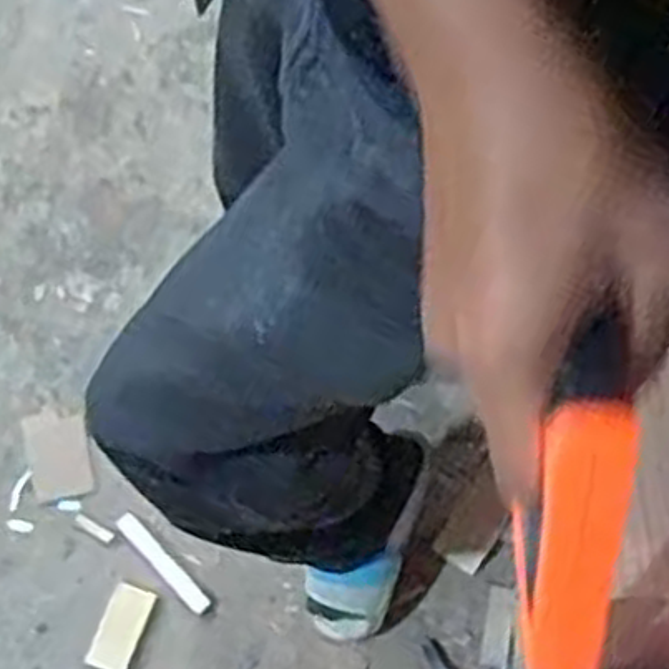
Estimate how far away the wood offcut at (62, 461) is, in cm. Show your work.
Endpoints: (49, 408), (67, 499)
Physical size ≈ 11.4 cm
Size in pixels = √((67 − 49)² + (499 − 408)²) = 93 px
Focal length ≈ 1120 px
Depth = focal length × physical size / size in pixels = 1120 × 11.4 / 93 = 137.3 cm
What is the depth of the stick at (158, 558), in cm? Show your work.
Endpoints: (120, 515), (207, 612)
Physical size ≈ 15.5 cm
Size in pixels = √((207 − 120)² + (612 − 515)²) = 130 px
Depth = focal length × physical size / size in pixels = 1120 × 15.5 / 130 = 133.5 cm
